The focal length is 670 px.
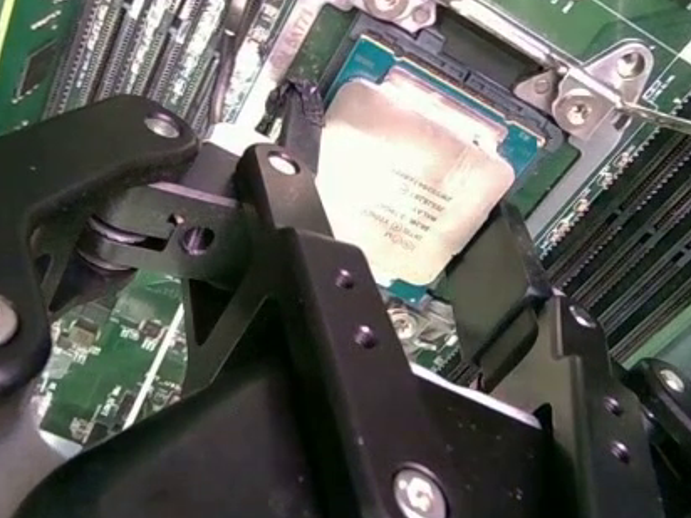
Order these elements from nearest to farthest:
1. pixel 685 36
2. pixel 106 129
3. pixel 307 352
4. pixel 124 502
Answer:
1. pixel 124 502
2. pixel 307 352
3. pixel 106 129
4. pixel 685 36

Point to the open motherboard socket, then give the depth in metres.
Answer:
[525, 123], 0.142 metres

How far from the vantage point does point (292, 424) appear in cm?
7.5

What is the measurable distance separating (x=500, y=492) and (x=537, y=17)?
95mm

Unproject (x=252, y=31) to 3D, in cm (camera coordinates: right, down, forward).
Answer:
(-1.9, -4.8, 13.6)

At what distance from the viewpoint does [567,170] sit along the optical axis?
0.495 ft

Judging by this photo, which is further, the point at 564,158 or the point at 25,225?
the point at 564,158

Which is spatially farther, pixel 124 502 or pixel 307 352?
pixel 307 352

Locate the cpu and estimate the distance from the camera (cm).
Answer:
[406, 188], 14.5 cm

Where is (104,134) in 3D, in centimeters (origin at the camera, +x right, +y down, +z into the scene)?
(-3.6, -1.9, 9.8)

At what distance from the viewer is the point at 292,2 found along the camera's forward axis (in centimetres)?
13.3

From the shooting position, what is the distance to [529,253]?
0.455 feet

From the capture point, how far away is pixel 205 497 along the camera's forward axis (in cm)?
6.3

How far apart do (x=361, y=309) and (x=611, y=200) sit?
95 mm

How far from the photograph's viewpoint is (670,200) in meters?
0.153

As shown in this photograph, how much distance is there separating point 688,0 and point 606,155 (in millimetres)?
35

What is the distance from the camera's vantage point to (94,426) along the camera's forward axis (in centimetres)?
21.9

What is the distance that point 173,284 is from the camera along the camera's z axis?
181 mm
